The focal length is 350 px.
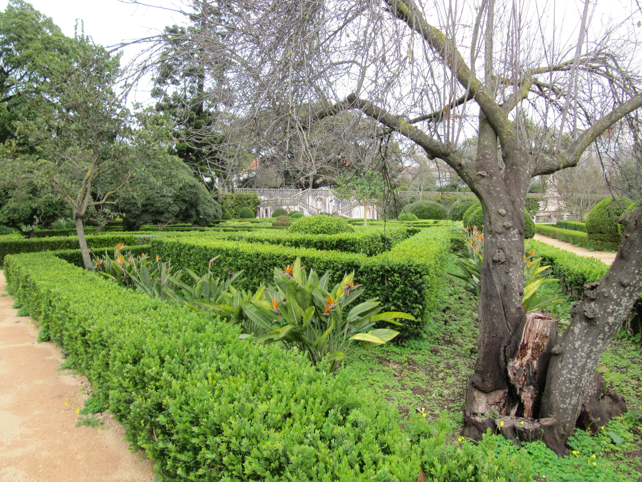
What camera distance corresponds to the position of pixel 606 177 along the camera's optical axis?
3074mm

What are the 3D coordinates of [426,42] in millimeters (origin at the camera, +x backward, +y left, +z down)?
(-2691, -805, -1523)

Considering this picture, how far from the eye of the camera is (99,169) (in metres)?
6.60

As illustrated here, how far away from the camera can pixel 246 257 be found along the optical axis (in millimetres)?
5668

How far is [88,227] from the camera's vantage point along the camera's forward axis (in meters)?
15.6

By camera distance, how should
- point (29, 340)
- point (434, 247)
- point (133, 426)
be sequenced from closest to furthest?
point (133, 426) → point (29, 340) → point (434, 247)

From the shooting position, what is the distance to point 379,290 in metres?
4.38

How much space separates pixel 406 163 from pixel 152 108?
4.74 m

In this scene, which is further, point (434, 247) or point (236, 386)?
point (434, 247)

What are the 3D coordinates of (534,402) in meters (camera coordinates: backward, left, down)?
(-2.46, -1.50, 1.13)

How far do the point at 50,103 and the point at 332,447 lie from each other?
7.34 m

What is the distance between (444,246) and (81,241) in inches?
285

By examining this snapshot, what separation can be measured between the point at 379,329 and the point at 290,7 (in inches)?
101

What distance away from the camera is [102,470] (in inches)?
88.7

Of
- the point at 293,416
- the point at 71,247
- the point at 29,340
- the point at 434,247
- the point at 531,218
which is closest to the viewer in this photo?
the point at 293,416

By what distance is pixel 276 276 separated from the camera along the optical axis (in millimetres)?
3381

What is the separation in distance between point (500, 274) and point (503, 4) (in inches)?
78.2

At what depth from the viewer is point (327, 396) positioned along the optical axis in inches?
68.8

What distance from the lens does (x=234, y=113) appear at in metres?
3.30

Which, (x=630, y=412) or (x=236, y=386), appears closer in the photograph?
(x=236, y=386)

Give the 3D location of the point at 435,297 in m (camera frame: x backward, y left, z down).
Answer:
(-5.49, -1.79, 0.89)

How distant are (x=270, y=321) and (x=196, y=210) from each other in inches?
555

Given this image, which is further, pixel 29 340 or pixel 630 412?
pixel 29 340
